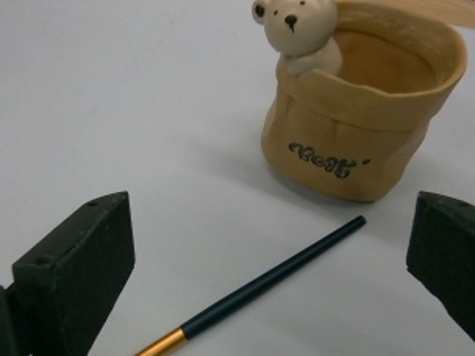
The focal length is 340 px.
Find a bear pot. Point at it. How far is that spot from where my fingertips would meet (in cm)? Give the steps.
Where the fingertips would meet: pixel (266, 206), depth ≈ 11.2 cm
Bear pot: pixel (363, 110), depth ≈ 13.5 cm
Ahead = object depth − fingertip depth = 13.5 − 11.2 = 2.3 cm
Right of the fingertips ≈ 4.0 cm
Down from the fingertips ≈ -3.7 cm
Distance = √(ahead² + right² + down²) = √(2.3² + 4.0² + (-3.7)²) = 5.9 cm
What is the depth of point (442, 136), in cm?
21.4
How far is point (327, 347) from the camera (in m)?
0.147
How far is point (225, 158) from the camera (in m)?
0.211
